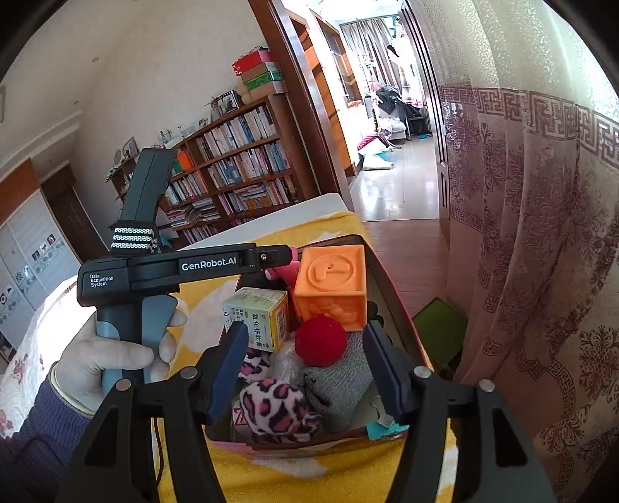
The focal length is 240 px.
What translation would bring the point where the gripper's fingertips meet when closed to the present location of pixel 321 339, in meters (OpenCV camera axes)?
(0.011, 0.020, 0.042)

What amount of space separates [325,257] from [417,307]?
3.324ft

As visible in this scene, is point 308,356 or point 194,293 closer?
point 308,356

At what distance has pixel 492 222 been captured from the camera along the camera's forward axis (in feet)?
1.189

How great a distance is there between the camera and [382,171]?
8.823 feet

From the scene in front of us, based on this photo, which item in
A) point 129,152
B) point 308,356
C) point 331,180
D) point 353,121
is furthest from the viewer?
point 353,121

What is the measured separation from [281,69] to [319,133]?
52.4cm

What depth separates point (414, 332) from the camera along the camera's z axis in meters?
0.161

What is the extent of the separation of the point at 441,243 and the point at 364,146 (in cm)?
208.0

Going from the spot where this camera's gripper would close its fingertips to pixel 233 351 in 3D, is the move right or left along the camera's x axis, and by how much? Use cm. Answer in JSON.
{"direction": "left", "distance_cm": 3.2}

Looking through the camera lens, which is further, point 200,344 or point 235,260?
point 200,344

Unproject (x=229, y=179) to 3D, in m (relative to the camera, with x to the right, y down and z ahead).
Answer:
(-0.586, -0.657, 1.702)

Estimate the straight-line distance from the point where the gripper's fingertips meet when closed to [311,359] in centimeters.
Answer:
5.5

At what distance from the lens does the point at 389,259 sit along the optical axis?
140.4cm

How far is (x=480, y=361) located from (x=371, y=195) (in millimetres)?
2089

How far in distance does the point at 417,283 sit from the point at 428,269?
0.126 metres

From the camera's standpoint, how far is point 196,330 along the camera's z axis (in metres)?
0.344

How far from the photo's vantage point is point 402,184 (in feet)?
7.310

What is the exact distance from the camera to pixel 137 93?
1.517 meters

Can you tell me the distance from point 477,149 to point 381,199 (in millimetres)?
1672

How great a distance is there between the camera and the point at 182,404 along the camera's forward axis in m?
0.058

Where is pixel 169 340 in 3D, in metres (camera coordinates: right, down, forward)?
(-0.099, 0.056, 0.146)

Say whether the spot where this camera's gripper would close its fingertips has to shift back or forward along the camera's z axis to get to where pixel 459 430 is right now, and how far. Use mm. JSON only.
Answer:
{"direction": "back", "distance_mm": 72}

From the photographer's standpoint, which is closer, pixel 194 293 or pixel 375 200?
pixel 194 293

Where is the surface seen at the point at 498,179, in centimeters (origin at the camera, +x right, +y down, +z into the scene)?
(35.1, -15.2, 30.2)

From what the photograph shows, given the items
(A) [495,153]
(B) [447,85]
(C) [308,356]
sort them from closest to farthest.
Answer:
(C) [308,356] → (A) [495,153] → (B) [447,85]

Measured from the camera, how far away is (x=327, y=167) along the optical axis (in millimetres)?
1553
